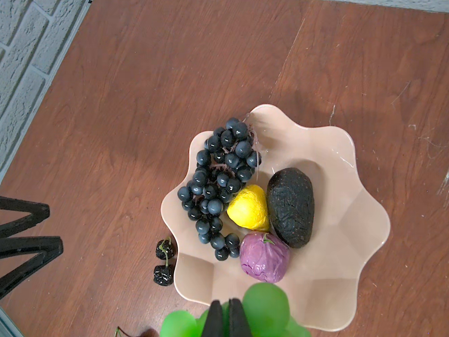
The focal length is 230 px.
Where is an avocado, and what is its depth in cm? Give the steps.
Location: (289, 192)
Endpoints: (286, 168), (295, 247)
Span in pixels = √((295 − 286)² + (247 − 168)²) = 80 px
Real span ≈ 8.9 cm
Depth = focal length × real span / span in pixels = 230 × 8.9 / 80 = 25.6 cm
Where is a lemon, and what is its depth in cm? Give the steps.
Location: (249, 209)
Endpoints: (244, 188), (249, 229)
Span in pixels = √((249 − 244)² + (229 − 188)²) = 41 px
Real span ≈ 4.9 cm
Depth = focal length × real span / span in pixels = 230 × 4.9 / 41 = 27.5 cm
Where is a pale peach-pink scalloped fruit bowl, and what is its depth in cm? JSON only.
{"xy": [319, 284], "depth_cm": 25.6}
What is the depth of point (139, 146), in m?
0.43
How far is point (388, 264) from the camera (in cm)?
27.1
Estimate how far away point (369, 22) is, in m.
0.34
